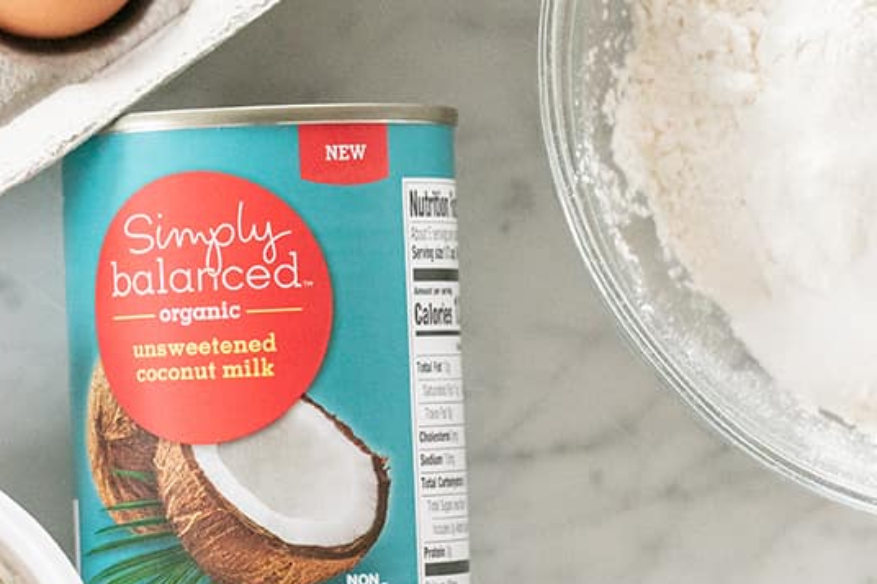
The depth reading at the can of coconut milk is 50.4 centimetres.
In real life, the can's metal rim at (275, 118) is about 6.6 centimetres long.
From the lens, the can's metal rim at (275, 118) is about 49.7 centimetres away.
